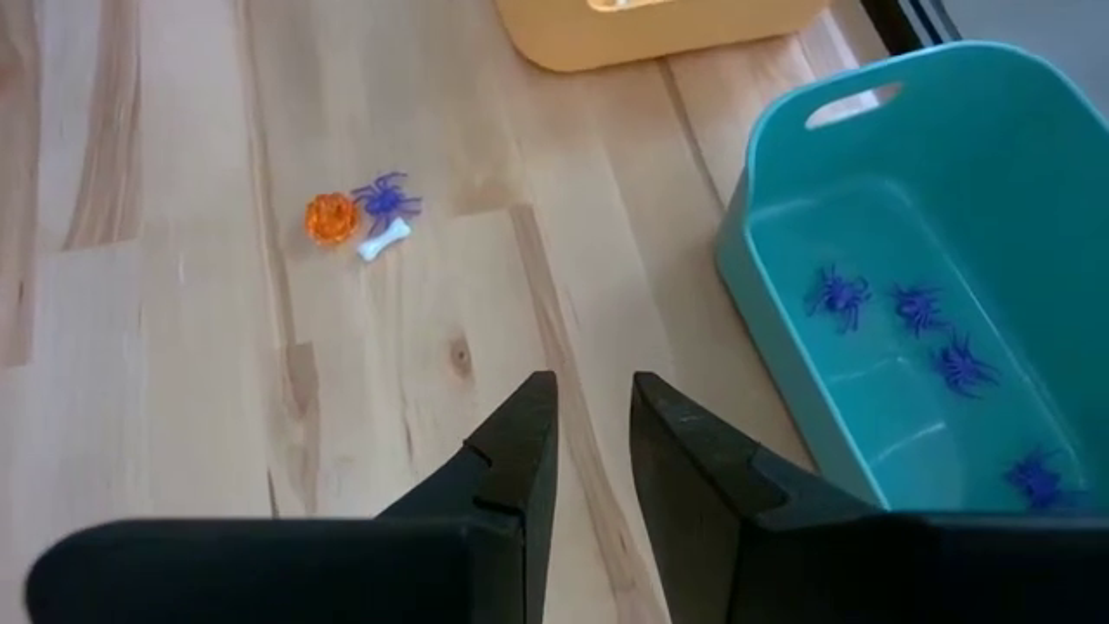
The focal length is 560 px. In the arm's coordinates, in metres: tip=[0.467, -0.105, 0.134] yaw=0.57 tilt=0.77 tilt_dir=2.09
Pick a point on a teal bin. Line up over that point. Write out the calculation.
Teal bin: pixel (901, 312)
Going straight down, the gripper lands at: (559, 480)
Error right in the picture ≈ 0.162 m
Error up in the picture ≈ 0.077 m
Picture right, in the arm's axes = (cos(yaw), sin(yaw)) = (cos(0.57), sin(0.57)) = (0.842, 0.540)
Picture up, in the arm's axes = (-sin(yaw), cos(yaw)) = (-0.540, 0.842)
Move = error right × picture right + error up × picture up = 0.162 × (0.842, 0.540) + 0.077 × (-0.540, 0.842) = (0.095, 0.152) m
New position = tip + move = (0.467, -0.105) + (0.095, 0.152) = (0.562, 0.047) m
Length of the move = √(0.095² + 0.152²) = 0.179 m
Lined up before the move (within 0.02 m)? 0.179 ≥ 0.02, so no
